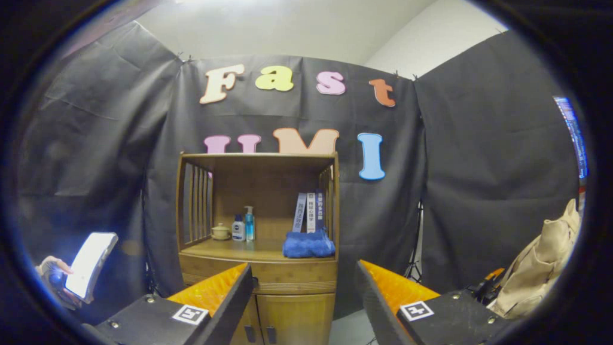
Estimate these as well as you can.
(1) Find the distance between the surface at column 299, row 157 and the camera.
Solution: 700 mm
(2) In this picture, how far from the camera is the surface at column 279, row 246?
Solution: 775 mm
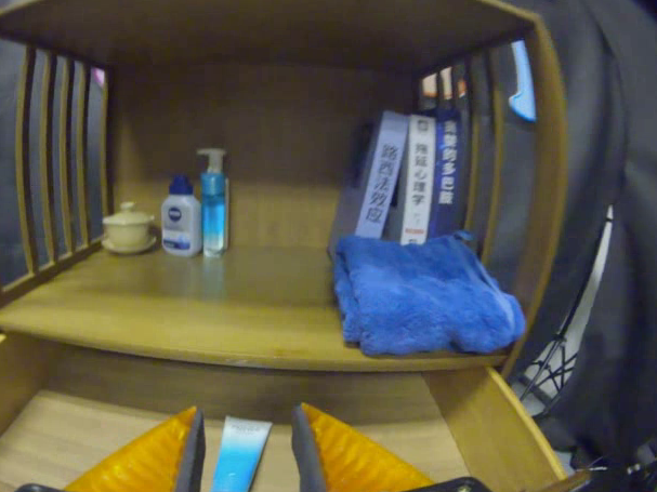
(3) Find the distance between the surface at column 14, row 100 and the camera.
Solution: 431 mm
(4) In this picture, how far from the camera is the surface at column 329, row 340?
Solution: 325 mm
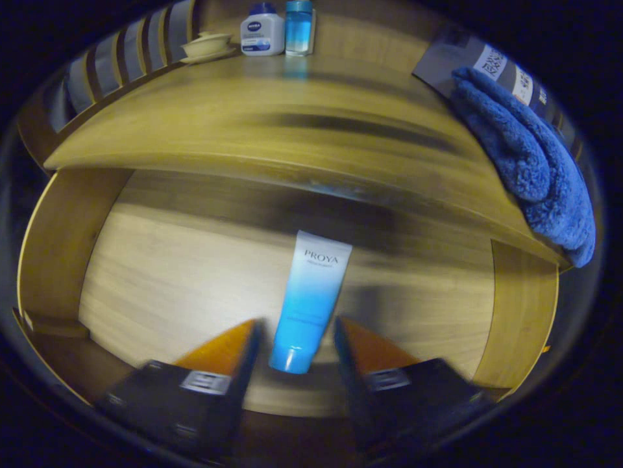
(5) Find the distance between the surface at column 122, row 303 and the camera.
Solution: 144 mm
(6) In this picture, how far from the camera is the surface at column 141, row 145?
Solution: 89 mm
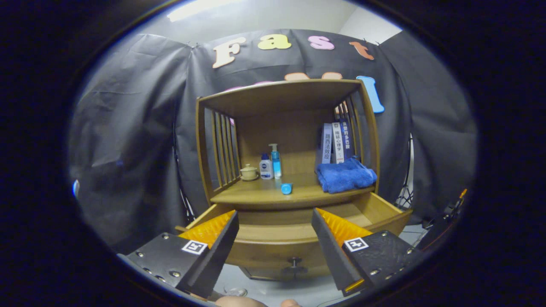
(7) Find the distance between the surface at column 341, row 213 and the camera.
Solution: 423 mm
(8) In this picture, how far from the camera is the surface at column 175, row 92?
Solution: 652 mm
